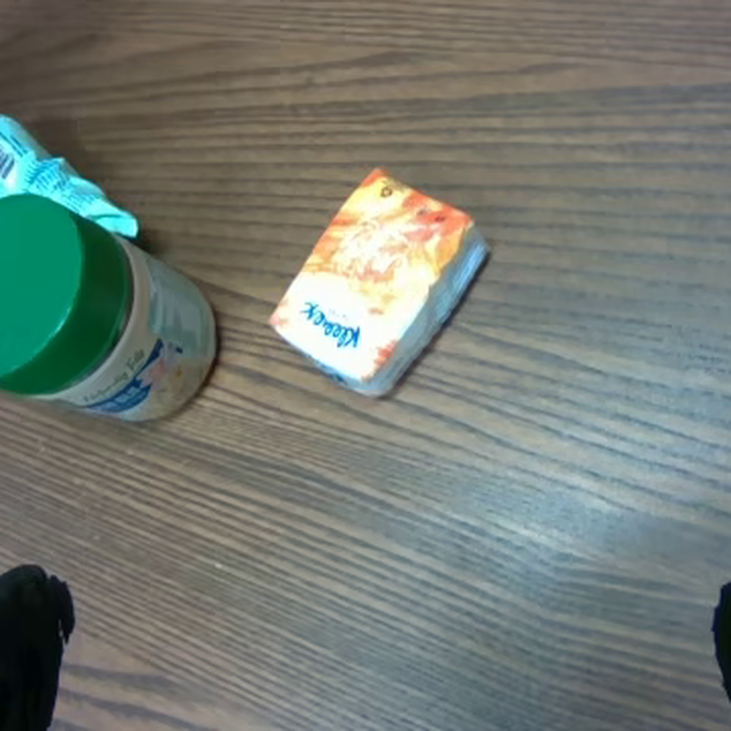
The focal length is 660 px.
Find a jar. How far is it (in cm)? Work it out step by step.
Position in the image: (70, 323)
Opposite edges: (31, 396), (112, 234)
Apparent span = √((112 - 31)² + (396 - 234)²) = 181 px
True span ≈ 6.1 cm
Depth = focal length · true span / apparent span = 660 · 6.1 / 181 = 22.2 cm
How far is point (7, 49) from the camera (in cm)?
37.7
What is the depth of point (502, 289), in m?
0.258
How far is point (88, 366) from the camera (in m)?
0.221
